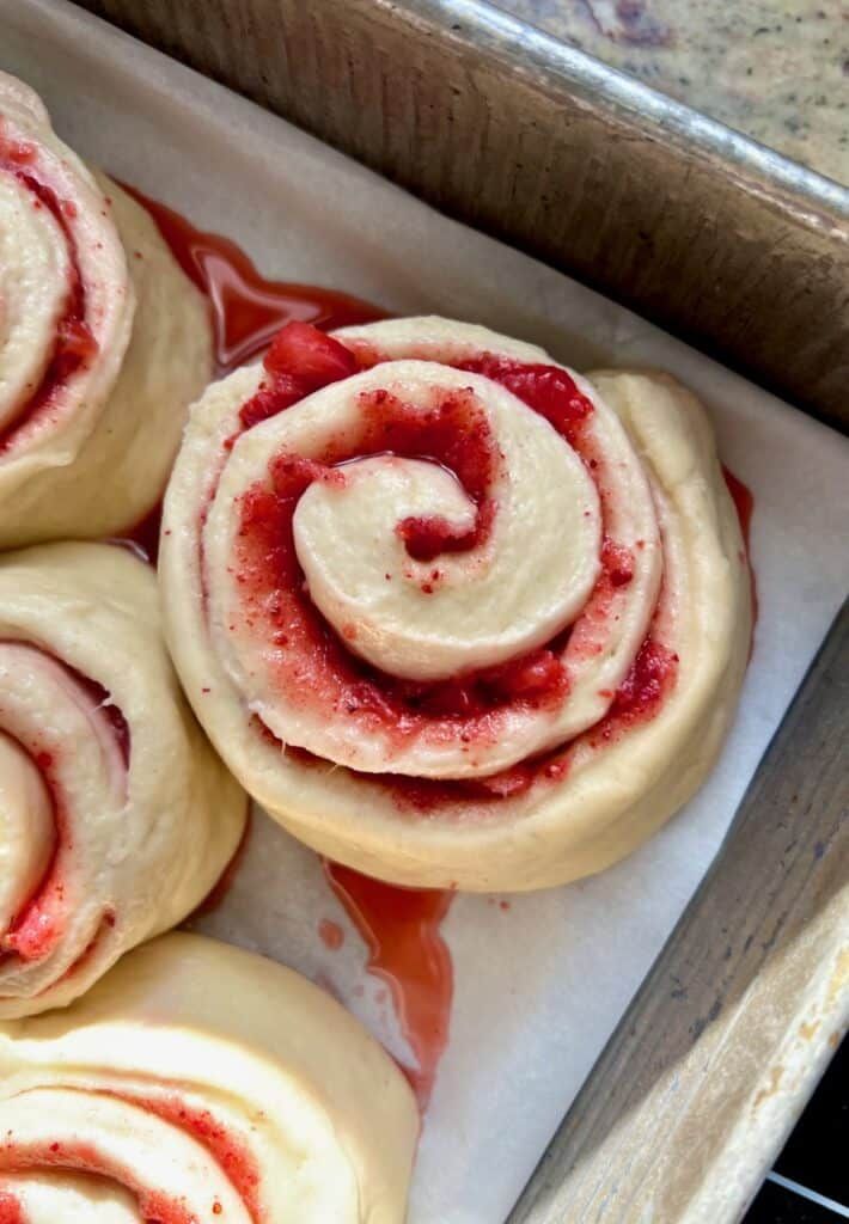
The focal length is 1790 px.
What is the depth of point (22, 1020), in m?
0.254
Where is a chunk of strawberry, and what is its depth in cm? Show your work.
Location: (309, 356)
Edges: (269, 348), (356, 368)
Size in pixels = sqrt((356 - 269)**2 + (368 - 348)**2) = 89 px
True size ~ 1.2 cm
Depth = focal length * true size / size in pixels = 1790 * 1.2 / 89 = 24.1 cm
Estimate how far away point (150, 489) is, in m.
0.268
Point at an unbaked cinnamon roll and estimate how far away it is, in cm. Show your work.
Location: (454, 598)
Edges: (190, 426), (709, 764)
Size in pixels = sqrt((709 - 190)**2 + (764 - 426)**2) = 619 px
True size ~ 8.2 cm
Depth = focal length * true size / size in pixels = 1790 * 8.2 / 619 = 23.7 cm
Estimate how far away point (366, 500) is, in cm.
23.5
